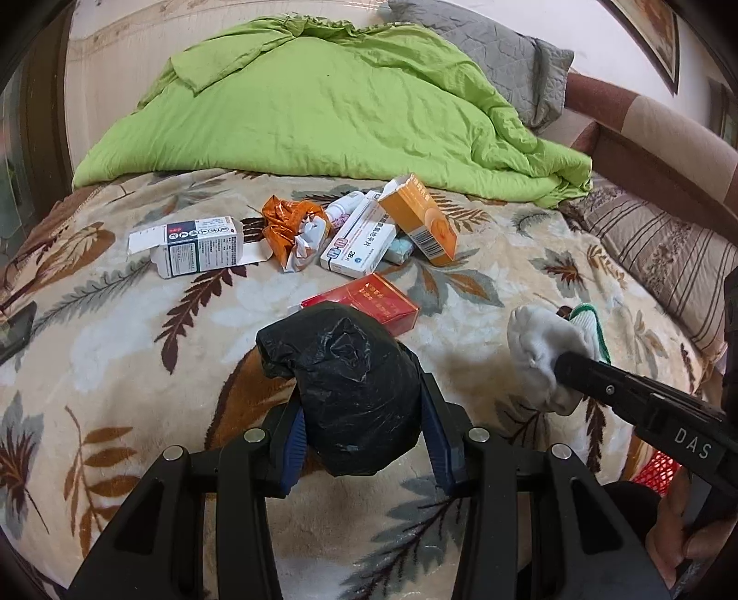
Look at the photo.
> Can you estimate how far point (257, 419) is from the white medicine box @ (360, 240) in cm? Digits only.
19.1
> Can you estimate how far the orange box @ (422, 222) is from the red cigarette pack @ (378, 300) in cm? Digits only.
10.8
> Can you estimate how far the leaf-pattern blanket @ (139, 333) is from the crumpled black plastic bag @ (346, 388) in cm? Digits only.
19.0
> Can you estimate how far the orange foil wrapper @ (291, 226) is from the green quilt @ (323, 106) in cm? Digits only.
38.5
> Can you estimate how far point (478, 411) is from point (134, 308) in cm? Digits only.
28.8
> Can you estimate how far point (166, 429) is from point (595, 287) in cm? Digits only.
55.8
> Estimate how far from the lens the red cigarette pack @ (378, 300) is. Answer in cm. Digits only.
22.0
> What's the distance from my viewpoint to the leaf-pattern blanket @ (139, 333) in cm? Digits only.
17.0
